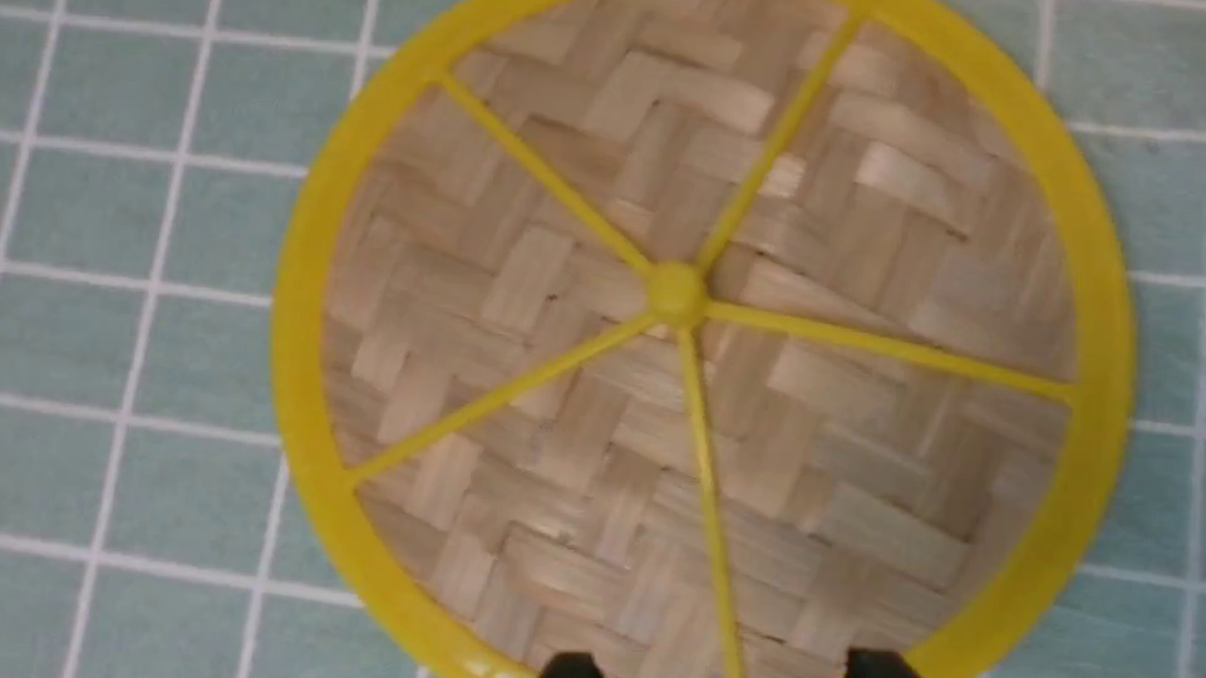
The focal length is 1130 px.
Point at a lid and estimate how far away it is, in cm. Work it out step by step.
Location: (678, 365)
Endpoints: (272, 378), (1133, 378)
Apparent span = 1133 − 272 = 861 px
Actual span ≈ 21.1 cm
Depth = focal length × actual span / apparent span = 1130 × 21.1 / 861 = 27.7 cm
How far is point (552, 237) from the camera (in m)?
0.272
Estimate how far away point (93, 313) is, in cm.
31.0
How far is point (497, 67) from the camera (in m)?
0.292
